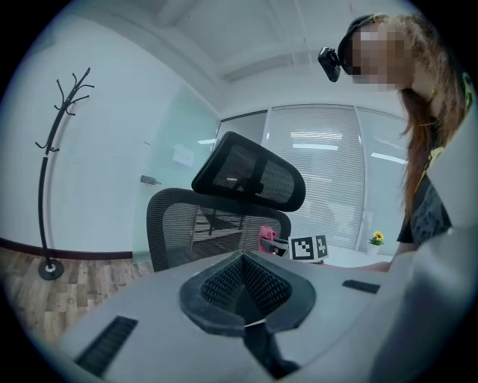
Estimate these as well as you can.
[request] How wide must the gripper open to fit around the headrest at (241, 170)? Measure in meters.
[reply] Just about 0.172 meters.
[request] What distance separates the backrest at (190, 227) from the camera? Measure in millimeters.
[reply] Around 289 millimeters.
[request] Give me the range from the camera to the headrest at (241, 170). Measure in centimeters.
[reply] Roughly 29.0 centimeters from the viewpoint.
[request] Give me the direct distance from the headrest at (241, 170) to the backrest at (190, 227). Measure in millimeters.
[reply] Around 207 millimeters.
